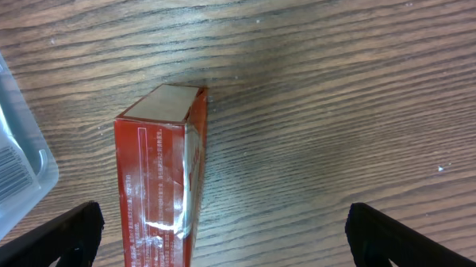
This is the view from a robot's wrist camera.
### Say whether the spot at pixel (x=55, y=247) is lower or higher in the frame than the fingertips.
lower

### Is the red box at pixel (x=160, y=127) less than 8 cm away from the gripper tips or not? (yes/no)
yes

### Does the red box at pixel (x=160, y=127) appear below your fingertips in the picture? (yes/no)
no

